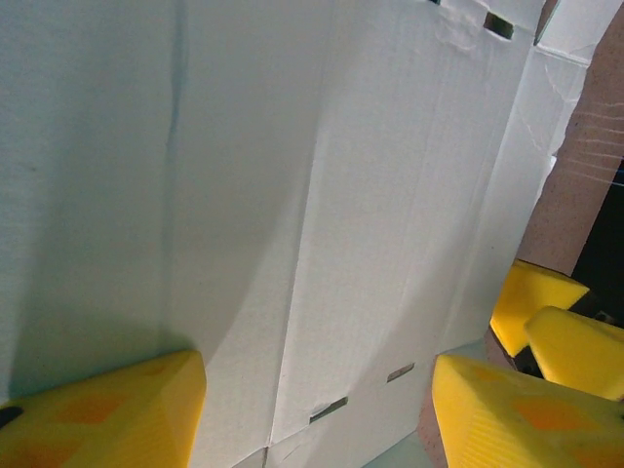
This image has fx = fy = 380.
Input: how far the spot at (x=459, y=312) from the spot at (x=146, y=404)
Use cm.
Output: 16.6 centimeters
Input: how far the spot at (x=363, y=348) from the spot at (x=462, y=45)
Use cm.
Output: 11.0 centimeters
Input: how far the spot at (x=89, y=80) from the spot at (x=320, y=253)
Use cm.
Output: 6.9 centimeters
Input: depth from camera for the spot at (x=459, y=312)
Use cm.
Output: 19.4 centimeters
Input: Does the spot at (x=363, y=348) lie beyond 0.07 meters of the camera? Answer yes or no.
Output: yes
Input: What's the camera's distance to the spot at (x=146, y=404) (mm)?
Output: 66 millimeters
